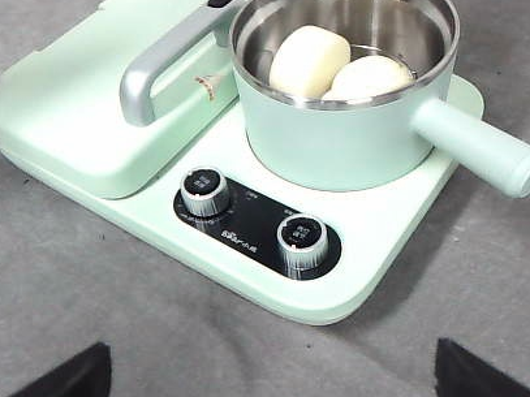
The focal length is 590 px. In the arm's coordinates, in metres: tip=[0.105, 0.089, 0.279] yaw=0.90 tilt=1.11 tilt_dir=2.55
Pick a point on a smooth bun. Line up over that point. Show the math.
Smooth bun: at (310, 60)
Going straight down, the gripper lands: below the image
Offset right in the image ≈ 0.005 m
Offset up in the image ≈ 0.300 m
Image right, in the arm's axes = (cos(yaw), sin(yaw)) = (cos(0.90), sin(0.90)) = (0.622, 0.783)
Image up, in the arm's axes = (-sin(yaw), cos(yaw)) = (-0.783, 0.622)
Move = offset right × image right + offset up × image up = 0.005 × (0.622, 0.783) + 0.300 × (-0.783, 0.622) = (-0.232, 0.191) m
Goal = tip + move = (0.105, 0.089) + (-0.232, 0.191) = (-0.127, 0.280) m
Distance to move = √((-0.232)² + 0.191²) = 0.301 m
Lined up before moving (within 0.02 m)? 0.301 ≥ 0.02, so no
